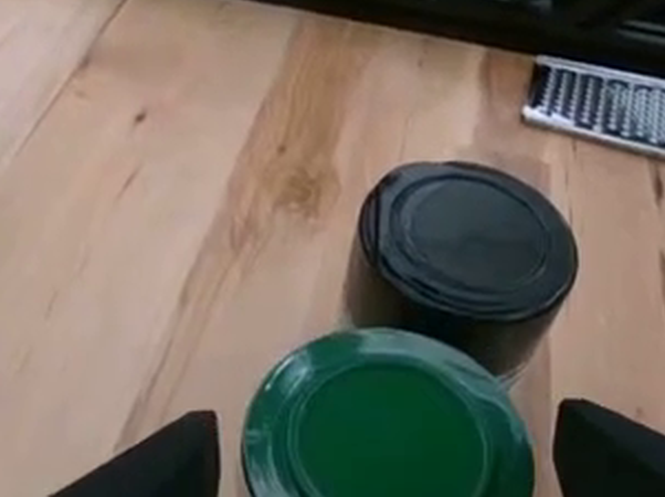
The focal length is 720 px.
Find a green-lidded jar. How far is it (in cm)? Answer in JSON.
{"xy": [387, 442], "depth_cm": 10.7}
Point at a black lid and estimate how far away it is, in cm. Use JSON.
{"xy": [465, 235], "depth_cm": 14.1}
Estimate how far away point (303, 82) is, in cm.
34.4
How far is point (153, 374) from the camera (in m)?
0.236
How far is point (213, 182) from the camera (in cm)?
29.5
